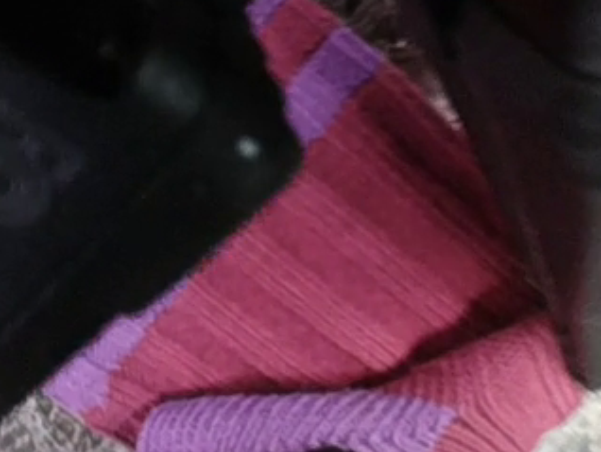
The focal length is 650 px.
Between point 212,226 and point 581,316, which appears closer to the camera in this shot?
point 212,226

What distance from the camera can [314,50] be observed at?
99 mm

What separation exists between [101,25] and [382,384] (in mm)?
78

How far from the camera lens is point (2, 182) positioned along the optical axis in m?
0.034

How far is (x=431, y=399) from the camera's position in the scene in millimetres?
94

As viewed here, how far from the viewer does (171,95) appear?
3.4 centimetres

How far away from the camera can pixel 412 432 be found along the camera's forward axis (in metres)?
0.093

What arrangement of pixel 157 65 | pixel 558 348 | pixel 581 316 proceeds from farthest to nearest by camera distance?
1. pixel 558 348
2. pixel 581 316
3. pixel 157 65

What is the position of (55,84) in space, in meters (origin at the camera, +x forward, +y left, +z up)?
(0.032, 0.013, 0.007)

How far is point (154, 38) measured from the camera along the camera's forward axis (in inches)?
1.35

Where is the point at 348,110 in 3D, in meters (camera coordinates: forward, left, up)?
(0.098, -0.007, 0.018)

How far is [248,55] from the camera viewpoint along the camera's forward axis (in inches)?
1.64

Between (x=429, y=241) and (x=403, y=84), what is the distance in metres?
0.025

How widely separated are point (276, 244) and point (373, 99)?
0.088 feet

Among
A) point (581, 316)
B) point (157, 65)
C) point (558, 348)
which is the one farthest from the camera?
point (558, 348)

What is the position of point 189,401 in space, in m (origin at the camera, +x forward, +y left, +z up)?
(0.100, 0.017, -0.028)

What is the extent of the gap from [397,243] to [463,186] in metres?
0.014

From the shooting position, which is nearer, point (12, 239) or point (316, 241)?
point (12, 239)

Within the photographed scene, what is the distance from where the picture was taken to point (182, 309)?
99 millimetres

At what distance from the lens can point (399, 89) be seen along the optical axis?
0.323 feet

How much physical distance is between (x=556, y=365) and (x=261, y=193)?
7.2 centimetres

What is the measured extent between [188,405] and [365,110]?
0.054 m

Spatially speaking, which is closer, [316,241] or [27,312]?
[27,312]
